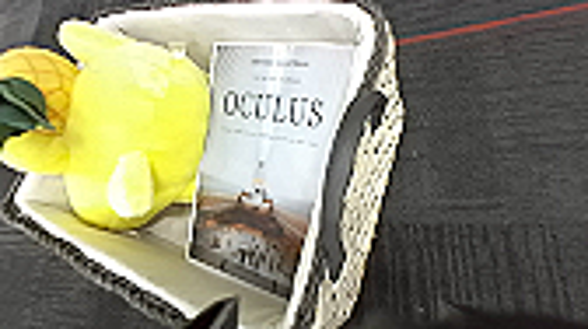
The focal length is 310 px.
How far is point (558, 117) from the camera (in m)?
0.334
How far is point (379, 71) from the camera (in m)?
0.250
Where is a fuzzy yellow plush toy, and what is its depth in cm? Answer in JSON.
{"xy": [124, 152], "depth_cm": 30.7}
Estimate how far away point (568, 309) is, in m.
0.290
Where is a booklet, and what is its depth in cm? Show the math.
Position in the image: (278, 82)
Endpoints: (245, 278), (284, 43)
Size in pixels = sqrt((284 - 245)^2 + (278 - 43)^2) = 238 px
Actual size: about 25.7 cm
Distance = focal length * actual size / size in pixels = 310 * 25.7 / 238 = 33.5 cm
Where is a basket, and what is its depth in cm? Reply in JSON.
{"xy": [134, 260], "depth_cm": 31.5}
